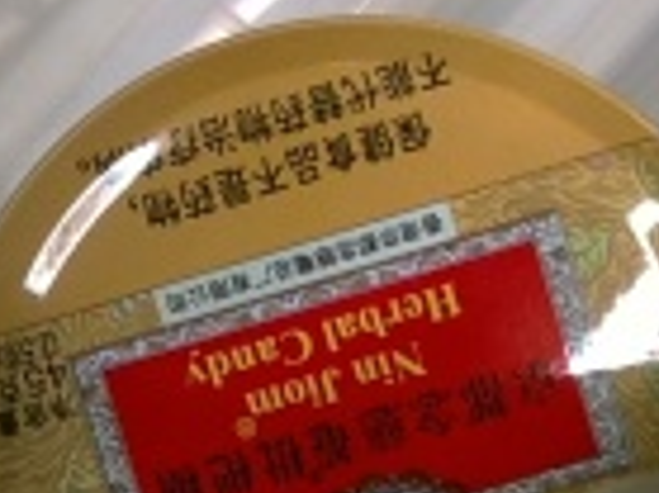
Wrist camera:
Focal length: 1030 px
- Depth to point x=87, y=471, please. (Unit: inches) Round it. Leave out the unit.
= 3
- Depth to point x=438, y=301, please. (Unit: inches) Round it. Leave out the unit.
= 3
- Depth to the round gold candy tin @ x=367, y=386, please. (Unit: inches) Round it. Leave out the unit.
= 3
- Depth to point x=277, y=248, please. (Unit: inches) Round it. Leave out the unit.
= 3
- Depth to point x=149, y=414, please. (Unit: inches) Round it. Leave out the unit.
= 3
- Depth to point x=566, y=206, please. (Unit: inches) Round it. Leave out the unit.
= 3
